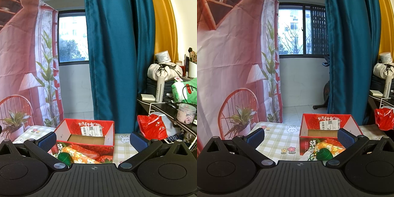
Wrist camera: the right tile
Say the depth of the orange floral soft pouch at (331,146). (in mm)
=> ~434 mm
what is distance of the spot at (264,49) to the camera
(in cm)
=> ~85.8 cm
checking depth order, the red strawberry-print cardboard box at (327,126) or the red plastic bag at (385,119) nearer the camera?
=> The red plastic bag
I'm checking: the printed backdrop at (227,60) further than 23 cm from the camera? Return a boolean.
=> True
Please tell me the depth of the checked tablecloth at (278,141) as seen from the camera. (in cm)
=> ~62.5 cm
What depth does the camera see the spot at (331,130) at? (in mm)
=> ~682 mm
